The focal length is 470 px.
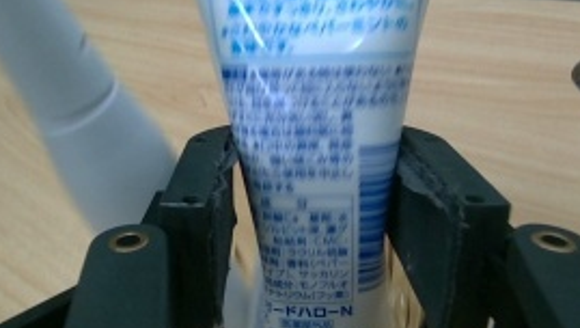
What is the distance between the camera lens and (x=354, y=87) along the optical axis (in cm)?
8.2

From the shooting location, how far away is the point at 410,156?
93mm

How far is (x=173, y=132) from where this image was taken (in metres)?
0.310

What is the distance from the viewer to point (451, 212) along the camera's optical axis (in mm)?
75

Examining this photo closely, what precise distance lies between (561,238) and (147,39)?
15.33 inches

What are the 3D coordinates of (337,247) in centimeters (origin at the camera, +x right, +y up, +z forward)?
(0.9, -1.6, 9.3)

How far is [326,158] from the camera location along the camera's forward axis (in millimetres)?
86

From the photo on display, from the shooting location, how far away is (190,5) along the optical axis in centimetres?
43.4

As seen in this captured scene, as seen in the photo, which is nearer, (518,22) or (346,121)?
(346,121)

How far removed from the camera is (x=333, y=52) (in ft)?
0.262

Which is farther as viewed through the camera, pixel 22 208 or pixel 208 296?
pixel 22 208

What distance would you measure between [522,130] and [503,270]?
0.213m

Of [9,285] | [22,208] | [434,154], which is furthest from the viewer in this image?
[22,208]

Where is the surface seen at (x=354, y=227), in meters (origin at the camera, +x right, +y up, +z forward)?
(0.012, -0.012, 0.092)

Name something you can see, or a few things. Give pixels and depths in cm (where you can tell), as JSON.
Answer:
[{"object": "tube", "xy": [315, 91], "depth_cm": 8.2}, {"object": "white toothbrush handle", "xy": [31, 59]}]

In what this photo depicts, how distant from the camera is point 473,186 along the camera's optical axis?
0.077 m

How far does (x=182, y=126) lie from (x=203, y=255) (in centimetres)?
24.9

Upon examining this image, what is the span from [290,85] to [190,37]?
33.5cm
